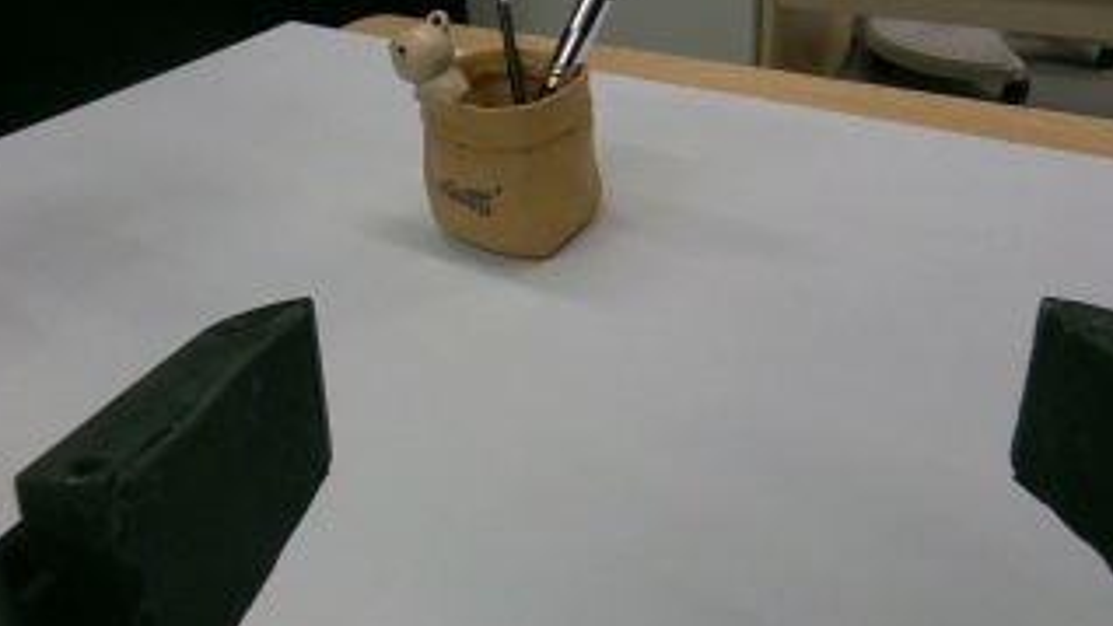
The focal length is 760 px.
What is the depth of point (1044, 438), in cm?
9.3
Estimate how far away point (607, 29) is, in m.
1.718
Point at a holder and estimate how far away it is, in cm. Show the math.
Position in the image: (509, 176)
Edge pixels: (423, 158), (591, 150)
Size in the image = √((591 - 423)² + (158 - 150)²) = 168 px
Actual size ≈ 7.6 cm
Distance from the camera = focal length · actual size / size in the image = 760 · 7.6 / 168 = 34.4 cm
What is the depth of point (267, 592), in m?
0.225
